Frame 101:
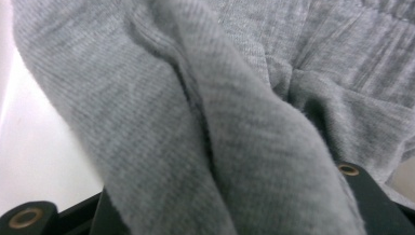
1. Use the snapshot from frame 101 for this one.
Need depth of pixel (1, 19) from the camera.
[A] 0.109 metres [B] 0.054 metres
[A] 0.109 metres
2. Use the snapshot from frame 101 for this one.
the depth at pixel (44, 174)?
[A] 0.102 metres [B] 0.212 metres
[A] 0.102 metres
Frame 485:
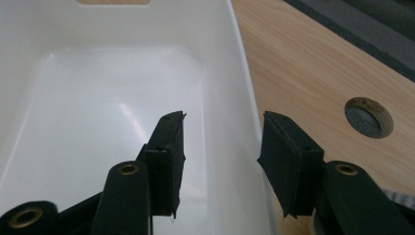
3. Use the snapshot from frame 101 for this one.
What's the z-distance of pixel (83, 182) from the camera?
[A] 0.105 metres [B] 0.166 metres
[A] 0.105 metres
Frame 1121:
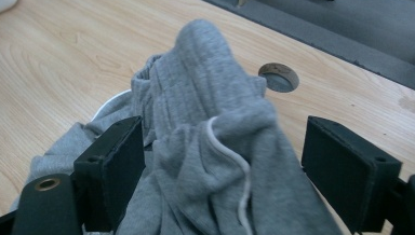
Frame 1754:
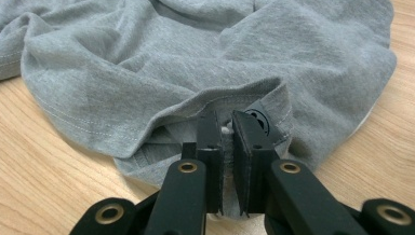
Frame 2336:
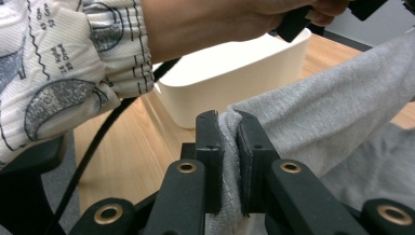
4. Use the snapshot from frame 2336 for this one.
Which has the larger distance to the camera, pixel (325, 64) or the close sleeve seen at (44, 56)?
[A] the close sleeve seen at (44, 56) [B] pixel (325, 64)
[B] pixel (325, 64)
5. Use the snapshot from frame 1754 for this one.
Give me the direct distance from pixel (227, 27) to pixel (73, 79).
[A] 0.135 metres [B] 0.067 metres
[A] 0.135 metres
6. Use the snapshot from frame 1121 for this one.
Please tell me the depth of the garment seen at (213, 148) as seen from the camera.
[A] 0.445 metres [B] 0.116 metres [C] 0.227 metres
[B] 0.116 metres
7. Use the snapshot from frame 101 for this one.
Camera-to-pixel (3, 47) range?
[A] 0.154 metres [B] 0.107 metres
[B] 0.107 metres
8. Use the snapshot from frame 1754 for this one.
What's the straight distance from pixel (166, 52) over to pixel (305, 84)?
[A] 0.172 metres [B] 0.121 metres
[B] 0.121 metres
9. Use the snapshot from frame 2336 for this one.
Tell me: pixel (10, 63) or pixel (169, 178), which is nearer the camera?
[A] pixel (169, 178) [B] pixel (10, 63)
[A] pixel (169, 178)
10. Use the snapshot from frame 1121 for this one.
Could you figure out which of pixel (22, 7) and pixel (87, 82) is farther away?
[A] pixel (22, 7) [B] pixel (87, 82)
[A] pixel (22, 7)
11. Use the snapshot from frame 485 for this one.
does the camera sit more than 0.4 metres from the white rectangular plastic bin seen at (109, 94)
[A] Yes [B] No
[B] No
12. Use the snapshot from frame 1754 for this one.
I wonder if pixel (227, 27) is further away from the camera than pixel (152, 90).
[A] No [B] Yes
[B] Yes
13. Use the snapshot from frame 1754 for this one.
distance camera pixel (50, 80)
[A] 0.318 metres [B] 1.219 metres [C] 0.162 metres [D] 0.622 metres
[C] 0.162 metres
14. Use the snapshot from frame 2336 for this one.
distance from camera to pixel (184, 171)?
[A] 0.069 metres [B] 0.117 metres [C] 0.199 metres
[A] 0.069 metres
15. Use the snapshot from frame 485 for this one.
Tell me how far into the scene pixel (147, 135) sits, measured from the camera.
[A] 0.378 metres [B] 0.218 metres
[B] 0.218 metres
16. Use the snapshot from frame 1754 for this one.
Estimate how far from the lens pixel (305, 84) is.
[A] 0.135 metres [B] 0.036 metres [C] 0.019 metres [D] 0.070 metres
[A] 0.135 metres
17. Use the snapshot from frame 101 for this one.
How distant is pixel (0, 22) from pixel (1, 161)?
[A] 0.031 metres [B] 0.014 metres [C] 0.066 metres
[C] 0.066 metres
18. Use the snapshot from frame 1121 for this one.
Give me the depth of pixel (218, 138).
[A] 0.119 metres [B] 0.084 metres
[A] 0.119 metres
